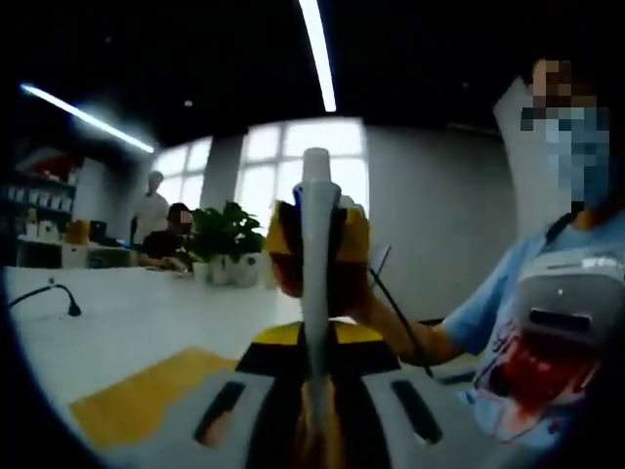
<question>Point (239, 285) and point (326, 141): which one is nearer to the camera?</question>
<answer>Point (239, 285).</answer>
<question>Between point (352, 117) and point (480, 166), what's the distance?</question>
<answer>6.5 feet.</answer>
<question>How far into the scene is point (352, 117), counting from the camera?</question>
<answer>8.1 feet.</answer>
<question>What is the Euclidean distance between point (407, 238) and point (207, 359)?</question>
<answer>7.6 feet.</answer>
